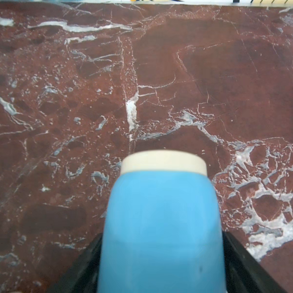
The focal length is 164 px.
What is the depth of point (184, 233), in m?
0.063
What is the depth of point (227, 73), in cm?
19.4
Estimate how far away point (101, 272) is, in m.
0.068
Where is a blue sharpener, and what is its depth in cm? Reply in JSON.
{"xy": [161, 222], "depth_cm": 6.4}
